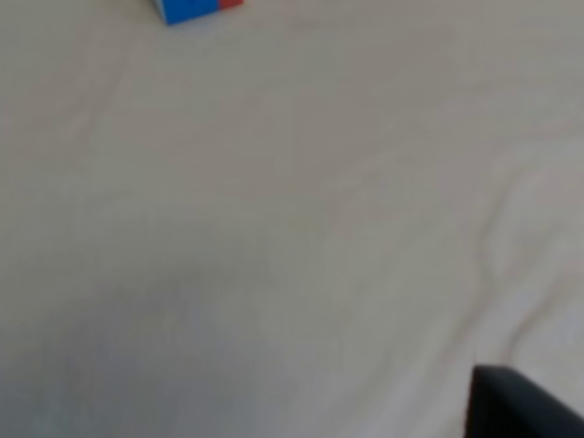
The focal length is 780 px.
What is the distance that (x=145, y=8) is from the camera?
0.518 m

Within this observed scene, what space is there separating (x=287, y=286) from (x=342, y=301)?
0.030 metres

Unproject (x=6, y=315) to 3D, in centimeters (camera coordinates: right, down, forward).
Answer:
(-14.7, 5.0, 40.0)

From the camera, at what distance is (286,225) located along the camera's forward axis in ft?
1.406

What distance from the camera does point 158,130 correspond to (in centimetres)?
46.5

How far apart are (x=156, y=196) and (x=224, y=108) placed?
0.073m

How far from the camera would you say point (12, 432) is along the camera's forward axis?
0.367 meters

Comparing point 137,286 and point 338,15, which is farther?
point 338,15

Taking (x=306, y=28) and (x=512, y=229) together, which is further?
(x=306, y=28)

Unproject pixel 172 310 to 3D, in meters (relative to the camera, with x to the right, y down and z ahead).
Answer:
(-0.062, 0.047, 0.401)

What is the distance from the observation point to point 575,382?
14.93 inches

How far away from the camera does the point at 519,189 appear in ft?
1.446

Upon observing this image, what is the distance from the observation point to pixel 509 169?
44.8 centimetres

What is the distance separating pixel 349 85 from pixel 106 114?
0.149m

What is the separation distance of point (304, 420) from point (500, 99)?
0.232 meters

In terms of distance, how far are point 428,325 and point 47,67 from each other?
0.283m

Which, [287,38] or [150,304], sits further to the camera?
[287,38]

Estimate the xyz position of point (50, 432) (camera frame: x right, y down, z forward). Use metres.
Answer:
(-0.115, 0.101, 0.367)

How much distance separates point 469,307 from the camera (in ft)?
1.315

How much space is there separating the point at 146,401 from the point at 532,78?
30.0 cm

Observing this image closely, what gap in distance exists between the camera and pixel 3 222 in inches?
16.92
